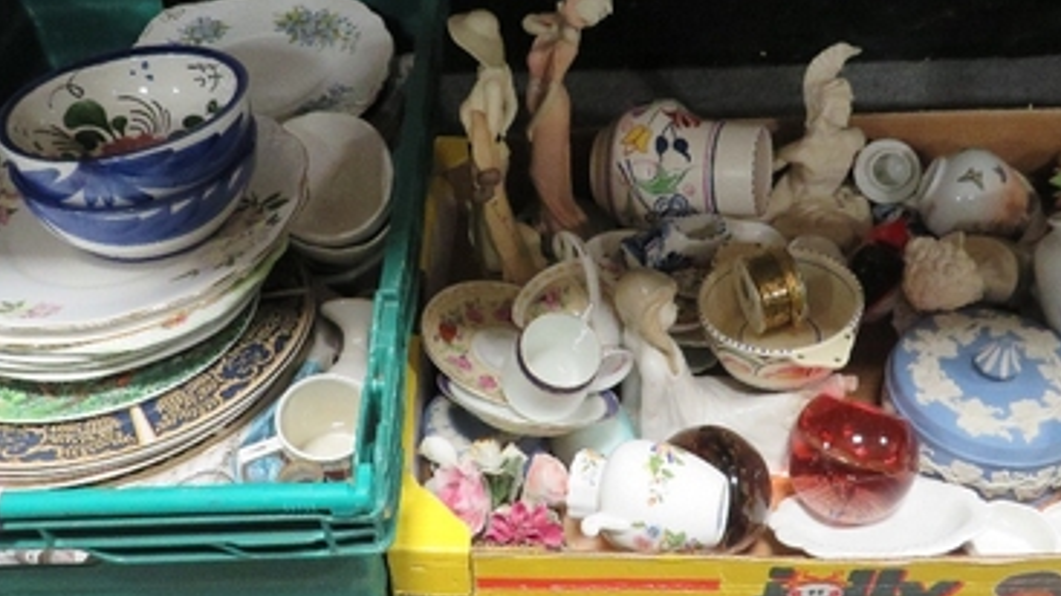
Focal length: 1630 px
Prompt: How much distance separates the camera from the ceramic figurine at (492, 146), in centimeters? Leave out the unit.
Response: 113.3

Prompt: Distance between the ceramic figurine at (492, 146) and the floral patterned plate at (50, 276) please
[centimeters] Leave out the unit.
Response: 31.0

Prompt: Camera distance of the small bowl at (125, 128), in centimeters? Leave out the unit.
Response: 107.1

Prompt: What's the depth to the floral patterned plate at (50, 276), in centimeters? Leave out the unit.
Response: 103.1

Prompt: dist pixel (47, 189) to the blue jasperware trinket box at (993, 400), in centimeters? Leave out the unit.
Response: 62.5

Prompt: What's the camera's distance to pixel (637, 519), in centimeters? Leave out the unit.
Response: 104.0

Prompt: Pixel (267, 510) is how far from the small bowl at (125, 128), in centimeters? Leave out the unit.
Response: 29.1

